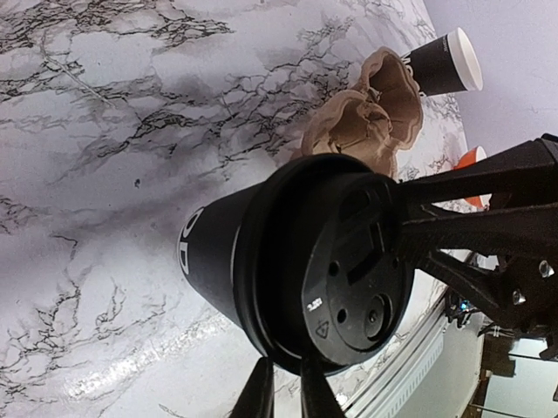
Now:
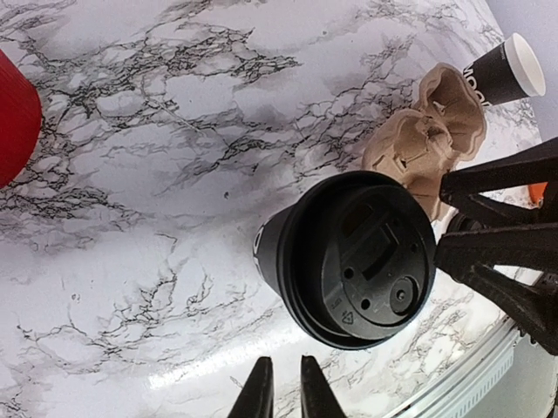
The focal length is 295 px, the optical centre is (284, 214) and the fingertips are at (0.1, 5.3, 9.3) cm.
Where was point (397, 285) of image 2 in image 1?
[371, 302]
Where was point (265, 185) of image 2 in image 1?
[184, 171]
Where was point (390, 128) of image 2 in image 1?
[333, 109]
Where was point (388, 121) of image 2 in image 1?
[331, 101]
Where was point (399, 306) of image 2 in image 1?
[370, 329]
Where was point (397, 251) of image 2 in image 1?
[381, 260]
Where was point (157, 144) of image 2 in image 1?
[53, 116]
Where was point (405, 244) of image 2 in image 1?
[389, 255]
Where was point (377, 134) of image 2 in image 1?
[320, 114]
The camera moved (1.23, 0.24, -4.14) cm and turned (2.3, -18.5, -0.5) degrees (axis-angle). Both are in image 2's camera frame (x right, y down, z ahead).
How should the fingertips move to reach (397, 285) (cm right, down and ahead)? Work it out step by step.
Match in image 1: (371, 302)
Lens distortion: small
Without the rotation = (371, 302) rotated by (-2.3, 18.5, 0.5) degrees = (491, 333)
Shift in x = 491 - 397 = 94 px
Pixels from centre = 491 - 284 = 207 px
Depth = (focal length * move right - pixels from centre * move ahead) / shift = (295 * 1.23 - 207 * (-4.14)) / 94 = (362.85 - (-856.98)) / 94 = 1219.83 / 94 = 13.0 cm
Right of the camera ~ 5.3 cm
Down from the camera ~ 3.3 cm
From the fingertips = (right, down, depth) - fingertips = (5.3, 3.3, 13.0) - (0.1, 5.3, 9.3) = (5.2, -2.0, 3.7) cm
Between the fingers? no
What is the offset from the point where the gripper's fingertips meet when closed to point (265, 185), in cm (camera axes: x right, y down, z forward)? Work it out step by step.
Match in image 1: (184, 171)
Lens distortion: too large to triangulate
Depth ~ 23.5 cm
Right of the camera = (x - centre x) * depth / focal length = (265 - 284) * 23.5 / 295 = -1.5 cm
Down from the camera = (y - centre y) * depth / focal length = (185 - 214) * 23.5 / 295 = -2.3 cm
From the fingertips = (right, down, depth) - fingertips = (-1.5, -2.3, 23.5) - (0.1, 5.3, 9.3) = (-1.6, -7.6, 14.2) cm
Between the fingers? no
